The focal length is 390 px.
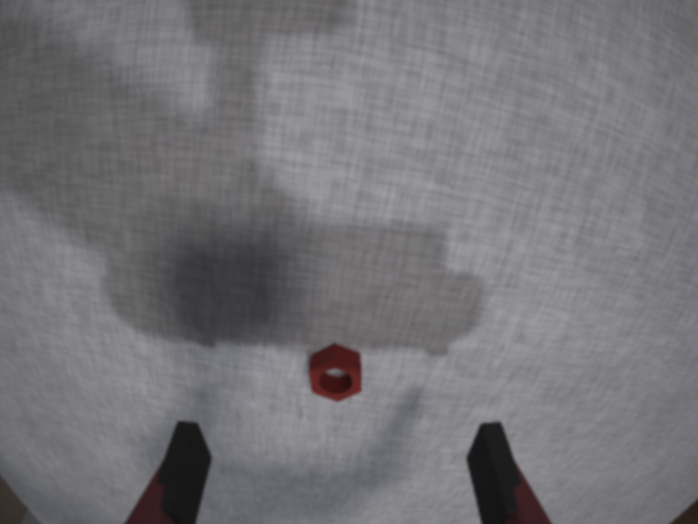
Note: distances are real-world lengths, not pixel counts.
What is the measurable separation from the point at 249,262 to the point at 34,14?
0.417ft

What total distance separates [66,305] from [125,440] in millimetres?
94

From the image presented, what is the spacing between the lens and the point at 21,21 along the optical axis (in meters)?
0.087

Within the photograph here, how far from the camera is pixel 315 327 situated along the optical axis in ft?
0.464

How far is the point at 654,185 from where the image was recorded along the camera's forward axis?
0.367ft

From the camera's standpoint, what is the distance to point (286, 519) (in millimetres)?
212

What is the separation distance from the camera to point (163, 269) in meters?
0.132

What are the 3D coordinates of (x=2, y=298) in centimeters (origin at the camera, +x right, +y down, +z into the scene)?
(-17.5, 1.5, 14.1)

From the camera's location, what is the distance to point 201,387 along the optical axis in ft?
0.519

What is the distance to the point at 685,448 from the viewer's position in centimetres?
18.8

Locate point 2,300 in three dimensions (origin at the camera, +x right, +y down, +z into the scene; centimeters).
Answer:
(-17.5, 1.6, 14.2)

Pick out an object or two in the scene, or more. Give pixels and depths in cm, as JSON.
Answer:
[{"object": "nut", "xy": [335, 382], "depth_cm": 14.8}]

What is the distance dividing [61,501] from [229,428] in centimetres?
26.3

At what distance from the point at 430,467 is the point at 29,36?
0.263m

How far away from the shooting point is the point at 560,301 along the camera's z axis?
135mm
